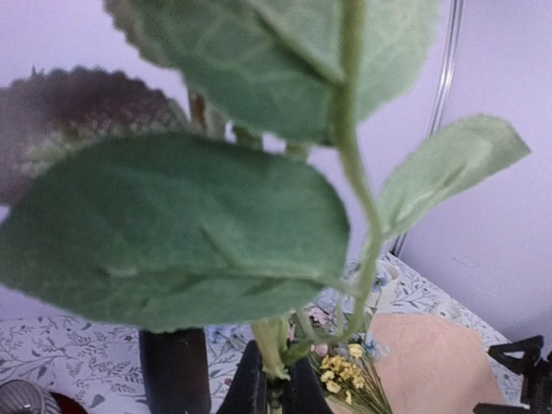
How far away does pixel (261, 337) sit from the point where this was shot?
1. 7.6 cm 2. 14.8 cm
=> 1.
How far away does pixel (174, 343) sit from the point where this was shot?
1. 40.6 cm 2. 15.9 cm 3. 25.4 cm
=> 3.
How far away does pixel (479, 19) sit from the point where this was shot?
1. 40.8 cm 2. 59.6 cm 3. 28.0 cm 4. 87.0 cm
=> 2.
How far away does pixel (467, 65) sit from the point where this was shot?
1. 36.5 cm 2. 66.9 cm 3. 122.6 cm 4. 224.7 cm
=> 2.
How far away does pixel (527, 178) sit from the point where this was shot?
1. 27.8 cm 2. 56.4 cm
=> 2.
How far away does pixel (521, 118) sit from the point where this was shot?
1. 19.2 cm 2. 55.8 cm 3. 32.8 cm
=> 2.
